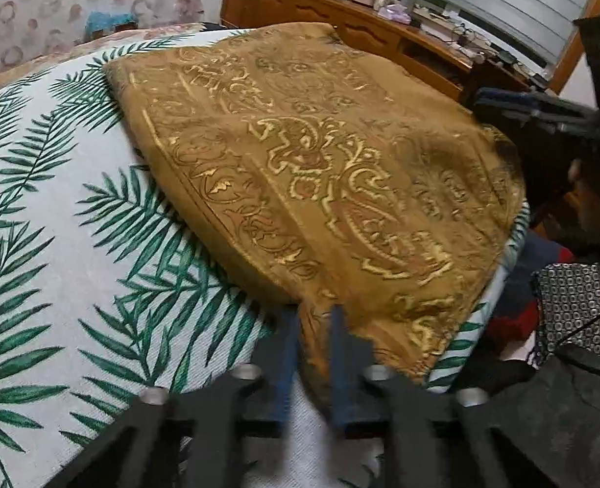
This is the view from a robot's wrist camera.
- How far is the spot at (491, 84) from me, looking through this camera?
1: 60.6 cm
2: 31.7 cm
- 1
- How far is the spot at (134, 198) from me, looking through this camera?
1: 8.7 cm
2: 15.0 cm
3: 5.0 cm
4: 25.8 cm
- 2
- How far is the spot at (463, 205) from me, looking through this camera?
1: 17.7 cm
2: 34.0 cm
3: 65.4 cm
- 1
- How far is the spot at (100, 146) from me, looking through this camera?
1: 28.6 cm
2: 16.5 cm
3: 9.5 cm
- 2
